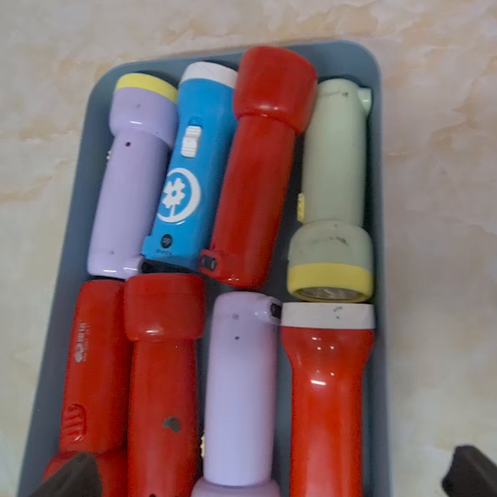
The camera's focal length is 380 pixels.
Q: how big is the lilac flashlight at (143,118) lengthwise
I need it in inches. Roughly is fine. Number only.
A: 5
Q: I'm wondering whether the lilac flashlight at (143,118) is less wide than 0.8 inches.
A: No.
